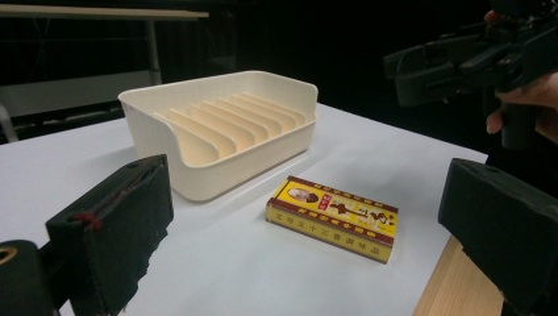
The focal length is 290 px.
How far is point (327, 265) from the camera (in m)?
0.247
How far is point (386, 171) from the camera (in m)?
0.398
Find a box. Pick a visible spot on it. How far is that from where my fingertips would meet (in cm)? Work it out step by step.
Where the fingertips would meet: pixel (303, 177), depth ≈ 11.4 cm
Box: pixel (332, 217), depth ≈ 26.6 cm
Forward = object depth − fingertip depth = 26.6 − 11.4 = 15.2 cm
Right of the fingertips ≈ 4.0 cm
Down from the fingertips ≈ 4.8 cm
Total distance = √(forward² + right² + down²) = √(15.2² + 4.0² + 4.8²) = 16.4 cm
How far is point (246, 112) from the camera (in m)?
0.388
